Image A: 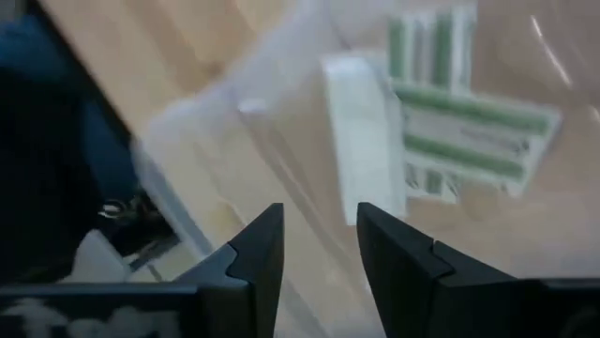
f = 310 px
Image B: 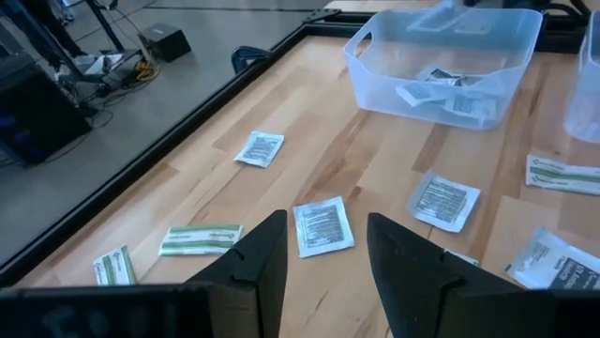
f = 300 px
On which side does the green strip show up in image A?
Right
